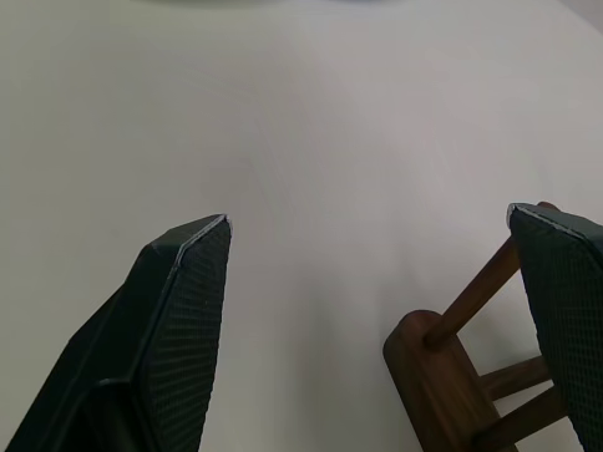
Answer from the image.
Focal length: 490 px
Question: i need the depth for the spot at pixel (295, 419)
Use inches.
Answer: 7 in

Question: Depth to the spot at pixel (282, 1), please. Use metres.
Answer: 0.34 m

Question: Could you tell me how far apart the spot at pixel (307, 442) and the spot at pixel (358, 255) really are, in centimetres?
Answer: 8 cm

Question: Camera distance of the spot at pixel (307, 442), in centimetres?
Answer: 17 cm

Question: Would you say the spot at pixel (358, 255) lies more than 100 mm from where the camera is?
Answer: Yep

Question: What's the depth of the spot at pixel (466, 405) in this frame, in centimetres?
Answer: 17 cm

